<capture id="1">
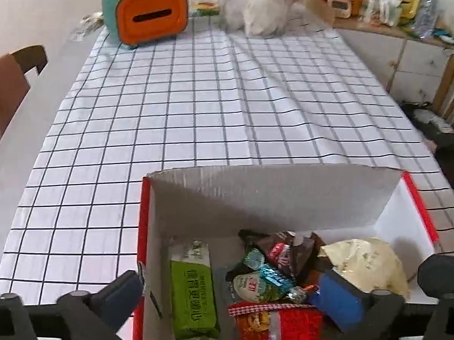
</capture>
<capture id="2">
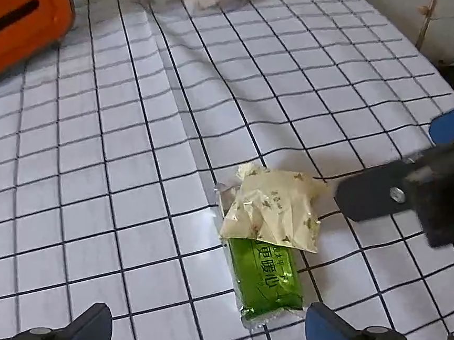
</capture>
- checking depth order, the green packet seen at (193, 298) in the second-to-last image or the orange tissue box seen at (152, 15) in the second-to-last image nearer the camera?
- The green packet
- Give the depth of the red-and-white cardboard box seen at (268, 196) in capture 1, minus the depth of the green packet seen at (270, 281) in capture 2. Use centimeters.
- 6.3 centimeters
